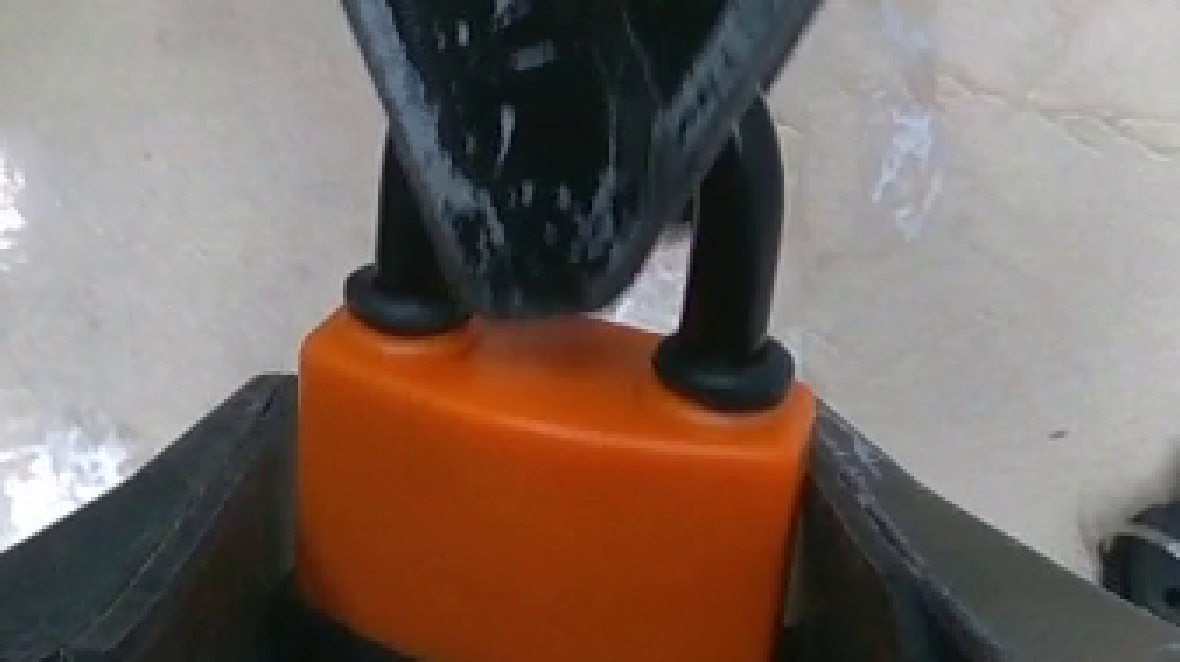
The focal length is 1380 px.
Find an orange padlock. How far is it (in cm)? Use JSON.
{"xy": [530, 639], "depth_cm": 11.3}
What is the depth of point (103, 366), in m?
0.25
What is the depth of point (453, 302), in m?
0.12
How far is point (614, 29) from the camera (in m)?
0.09
